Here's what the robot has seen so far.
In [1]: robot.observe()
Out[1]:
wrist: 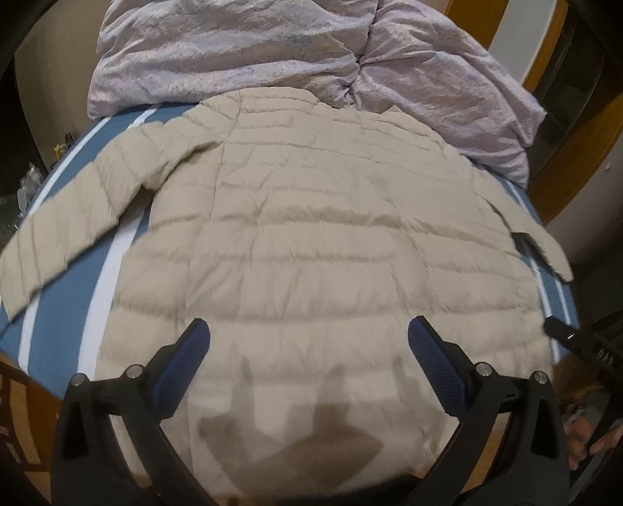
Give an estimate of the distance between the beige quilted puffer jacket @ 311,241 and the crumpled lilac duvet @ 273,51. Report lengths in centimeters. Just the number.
40
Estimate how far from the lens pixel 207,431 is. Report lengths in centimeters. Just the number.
12
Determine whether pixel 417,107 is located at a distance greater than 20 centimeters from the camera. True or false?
true
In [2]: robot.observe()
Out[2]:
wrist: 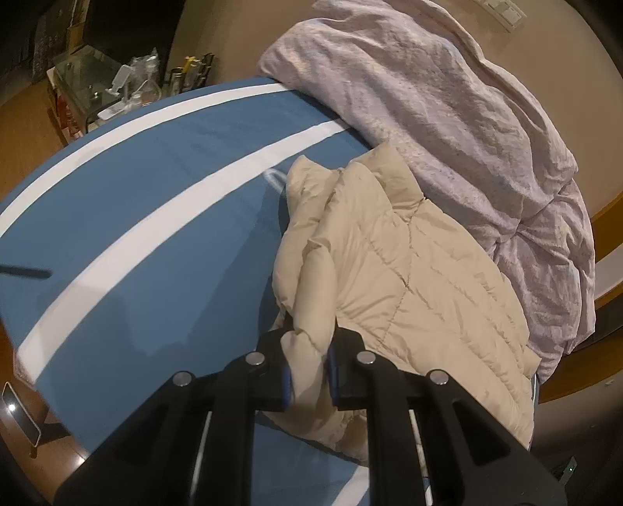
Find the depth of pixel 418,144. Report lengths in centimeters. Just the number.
36
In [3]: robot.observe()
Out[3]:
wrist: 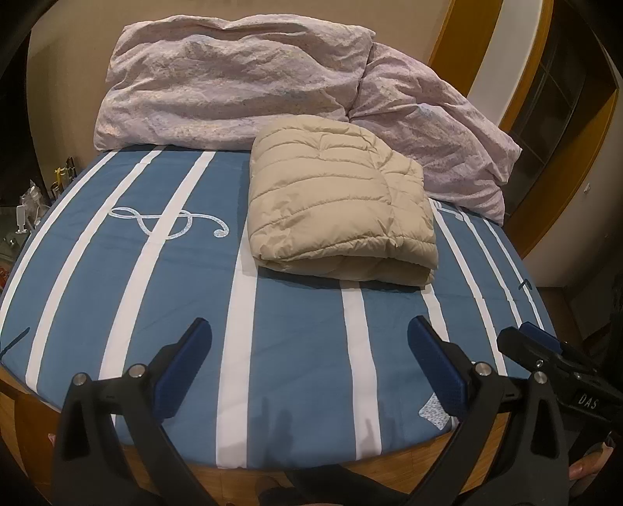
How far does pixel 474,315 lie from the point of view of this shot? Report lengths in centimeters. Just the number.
33
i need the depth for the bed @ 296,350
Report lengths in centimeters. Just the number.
23
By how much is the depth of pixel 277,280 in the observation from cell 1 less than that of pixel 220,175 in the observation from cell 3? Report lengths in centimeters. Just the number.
22
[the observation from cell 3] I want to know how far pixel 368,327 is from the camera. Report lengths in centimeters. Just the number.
27
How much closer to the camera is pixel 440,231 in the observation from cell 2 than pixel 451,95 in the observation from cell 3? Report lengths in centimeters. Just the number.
17
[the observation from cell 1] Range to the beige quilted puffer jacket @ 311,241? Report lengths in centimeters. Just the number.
20
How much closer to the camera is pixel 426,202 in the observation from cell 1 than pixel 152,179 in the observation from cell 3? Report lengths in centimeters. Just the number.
7
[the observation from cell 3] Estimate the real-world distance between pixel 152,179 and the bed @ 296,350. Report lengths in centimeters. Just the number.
38
